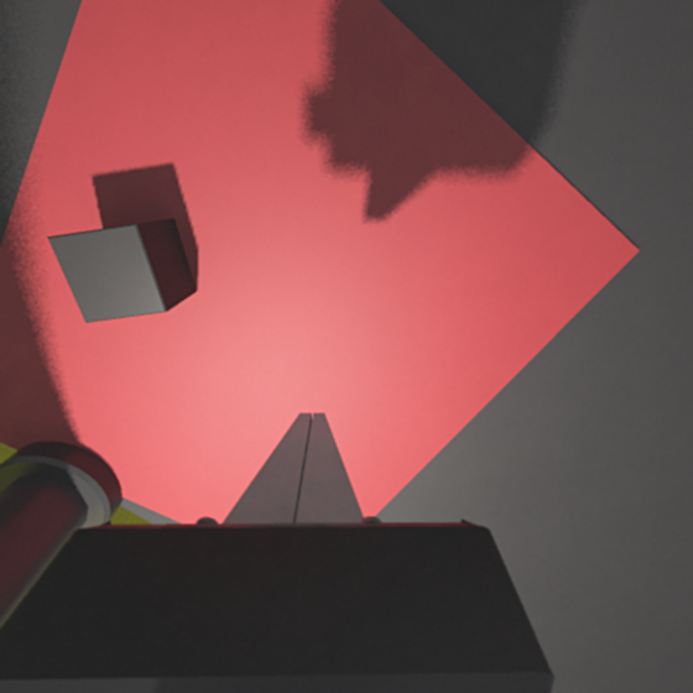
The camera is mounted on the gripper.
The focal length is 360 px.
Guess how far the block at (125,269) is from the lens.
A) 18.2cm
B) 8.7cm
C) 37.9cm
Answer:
A)
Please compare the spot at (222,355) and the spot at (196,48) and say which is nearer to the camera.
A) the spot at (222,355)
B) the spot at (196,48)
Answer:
B)
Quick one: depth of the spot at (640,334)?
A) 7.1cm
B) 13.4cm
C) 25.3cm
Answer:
C)
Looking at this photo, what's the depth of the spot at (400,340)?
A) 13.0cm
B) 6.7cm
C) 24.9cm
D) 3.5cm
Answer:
C)
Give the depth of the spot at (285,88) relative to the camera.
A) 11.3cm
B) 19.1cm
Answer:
B)
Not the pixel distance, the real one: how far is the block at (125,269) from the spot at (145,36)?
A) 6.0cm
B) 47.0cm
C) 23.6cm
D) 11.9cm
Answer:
D)
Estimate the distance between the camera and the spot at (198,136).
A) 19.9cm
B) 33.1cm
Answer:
A)
